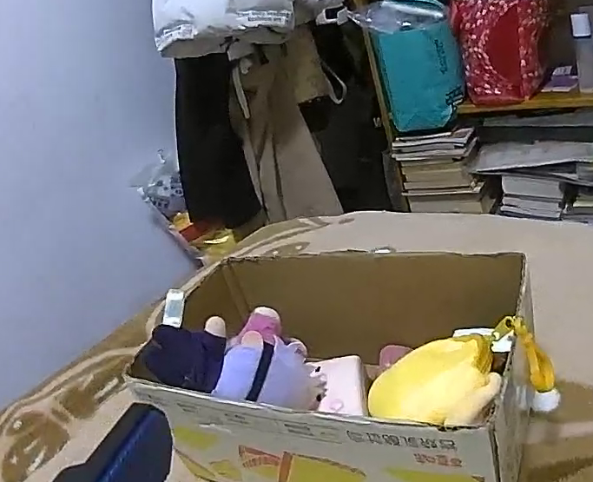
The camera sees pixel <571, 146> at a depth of 1.099 meters.
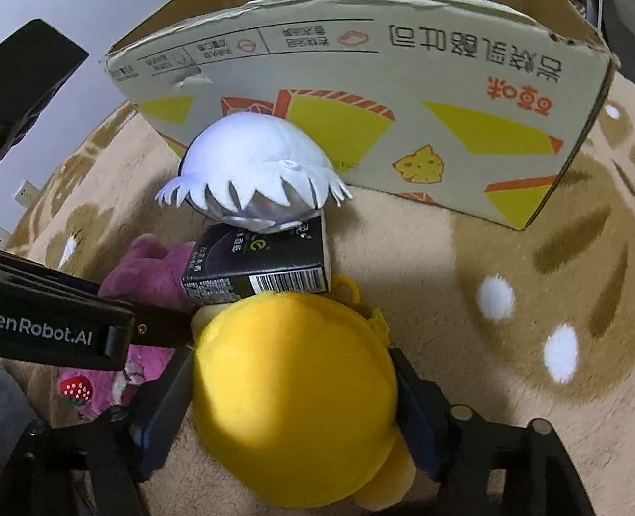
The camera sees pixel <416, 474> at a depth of 0.099 meters.
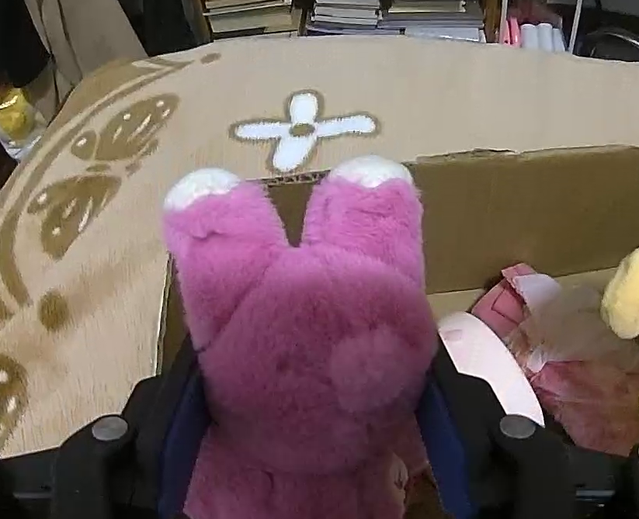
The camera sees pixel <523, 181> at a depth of 0.183 meters.
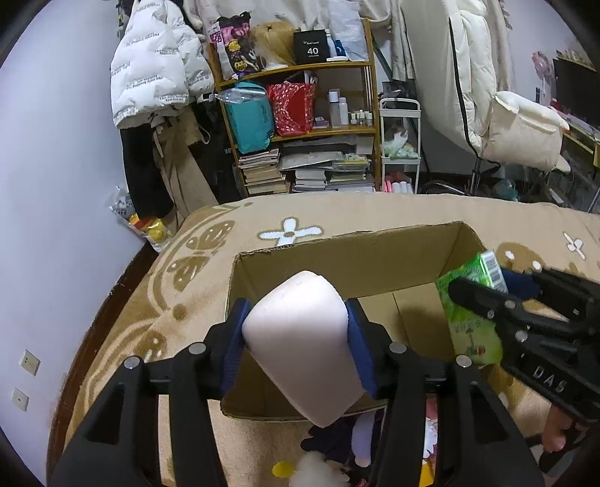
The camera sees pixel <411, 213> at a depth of 0.416 meters.
